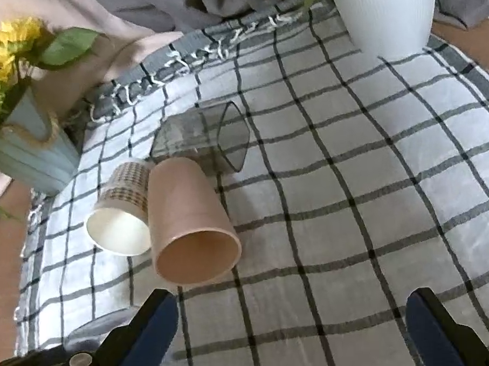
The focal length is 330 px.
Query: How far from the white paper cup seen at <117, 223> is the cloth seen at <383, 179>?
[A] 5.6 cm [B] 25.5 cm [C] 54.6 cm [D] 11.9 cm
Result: [B]
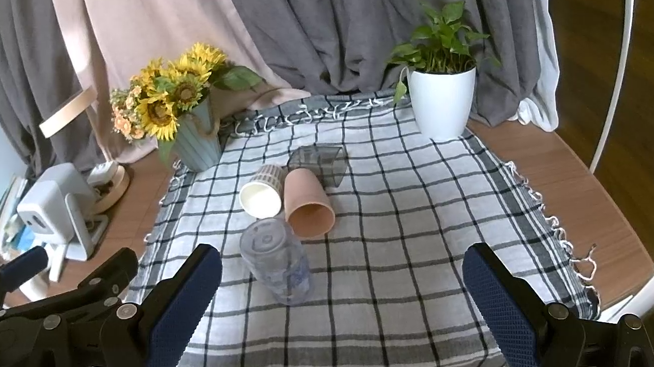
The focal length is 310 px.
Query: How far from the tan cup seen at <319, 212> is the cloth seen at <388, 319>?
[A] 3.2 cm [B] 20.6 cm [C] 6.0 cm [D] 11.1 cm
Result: [B]
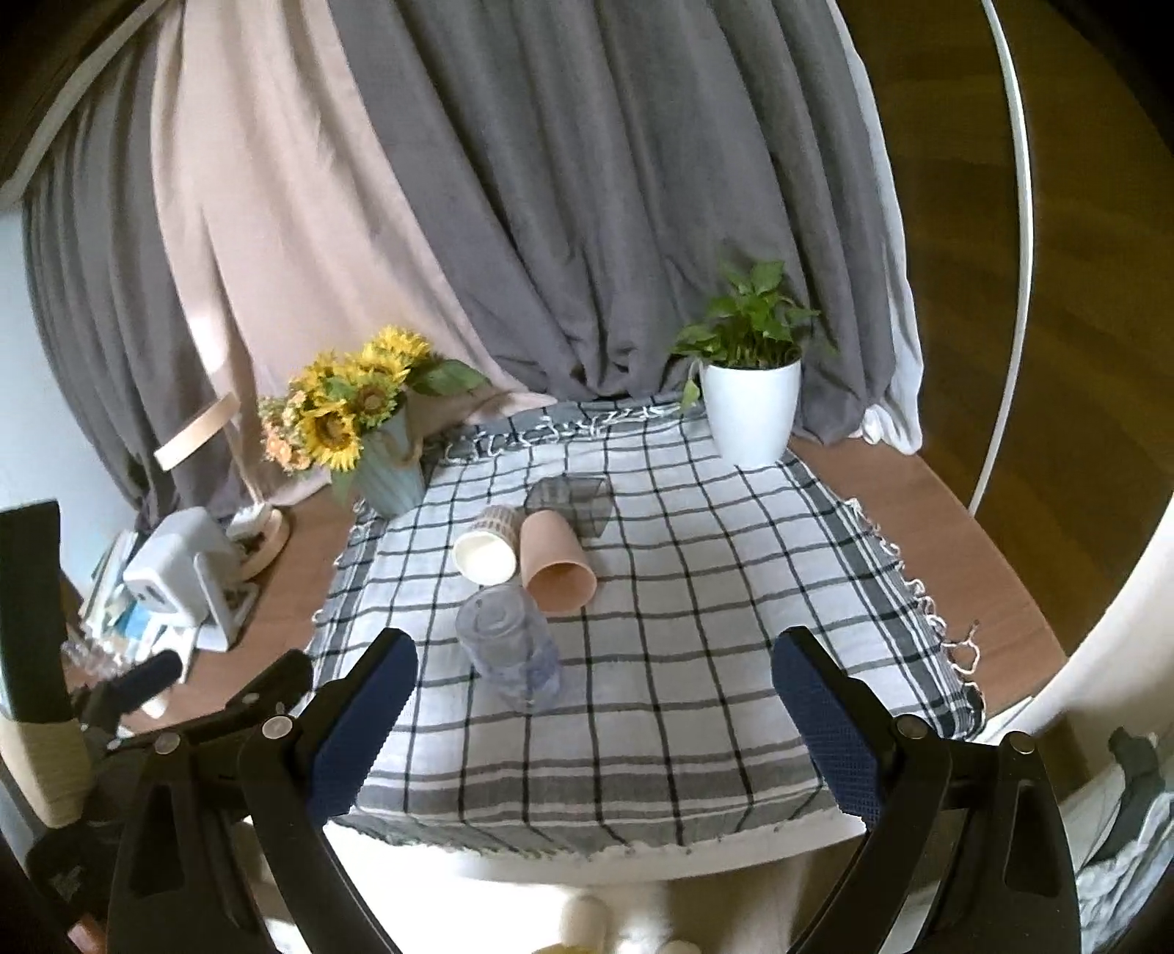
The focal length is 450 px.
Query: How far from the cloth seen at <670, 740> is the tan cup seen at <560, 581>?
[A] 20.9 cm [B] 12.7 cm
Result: [A]
